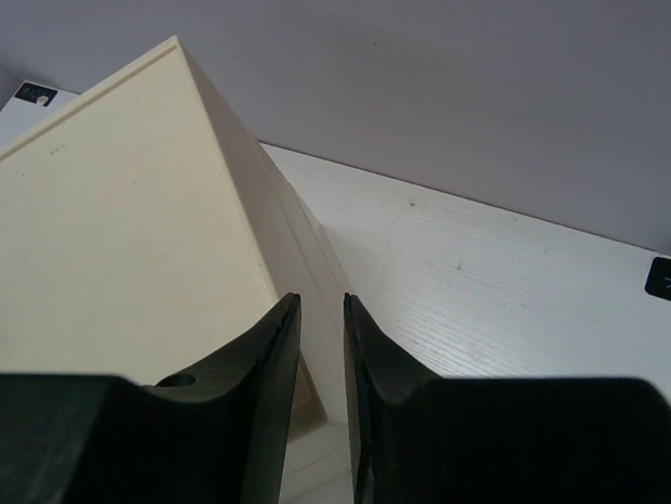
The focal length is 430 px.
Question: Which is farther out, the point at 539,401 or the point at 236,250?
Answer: Of the point at 539,401 and the point at 236,250, the more remote from the camera is the point at 236,250.

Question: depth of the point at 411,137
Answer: The depth at the point at 411,137 is 36 cm.

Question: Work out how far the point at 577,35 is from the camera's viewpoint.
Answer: Relative to the camera, the point at 577,35 sits at a depth of 21 cm.

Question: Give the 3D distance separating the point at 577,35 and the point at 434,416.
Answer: A string stretched from the point at 577,35 to the point at 434,416 would measure 24 cm.

